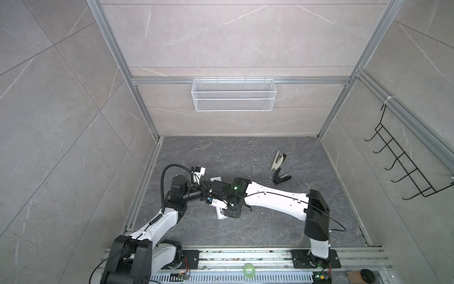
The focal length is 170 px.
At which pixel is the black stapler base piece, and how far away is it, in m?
(277, 179), 0.987 m
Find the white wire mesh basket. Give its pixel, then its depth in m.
(203, 100), 1.003 m
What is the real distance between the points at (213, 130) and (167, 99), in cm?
35.6
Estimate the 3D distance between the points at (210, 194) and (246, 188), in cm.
15.5
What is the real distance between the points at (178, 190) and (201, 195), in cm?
11.3
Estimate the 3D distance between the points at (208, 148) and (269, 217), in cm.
58.5
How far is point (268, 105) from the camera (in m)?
0.983
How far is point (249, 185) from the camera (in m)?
0.547
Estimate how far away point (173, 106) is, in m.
1.078
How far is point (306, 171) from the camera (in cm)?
104.2
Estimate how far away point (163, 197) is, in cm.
63.5
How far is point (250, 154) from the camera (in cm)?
112.8
